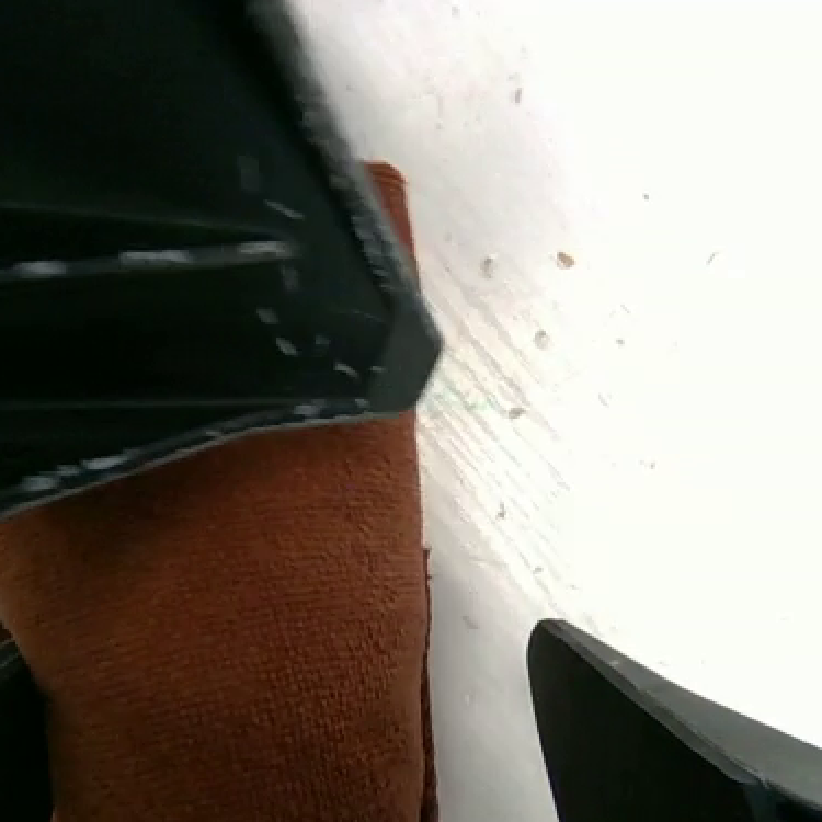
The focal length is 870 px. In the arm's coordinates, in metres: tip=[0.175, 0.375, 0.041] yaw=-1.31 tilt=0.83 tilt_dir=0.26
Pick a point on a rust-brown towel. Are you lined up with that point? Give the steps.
Rust-brown towel: pixel (218, 612)
Spot straight below the gripper: (303, 641)
Gap right in the image ≈ -0.010 m
Gap up in the image ≈ 0.009 m
Image right, in the arm's axes = (cos(yaw), sin(yaw)) = (cos(-1.31), sin(-1.31)) = (0.258, -0.966)
Image up, in the arm's axes = (-sin(yaw), cos(yaw)) = (0.966, 0.258)
Move = gap right × image right + gap up × image up = -0.010 × (0.258, -0.966) + 0.009 × (0.966, 0.258) = (0.006, 0.012) m
New position = tip + move = (0.175, 0.375) + (0.006, 0.012) = (0.181, 0.387) m
Distance to move = √(0.006² + 0.012²) = 0.013 m
Lined up (within 0.02 m)? 0.013 < 0.02, so yes
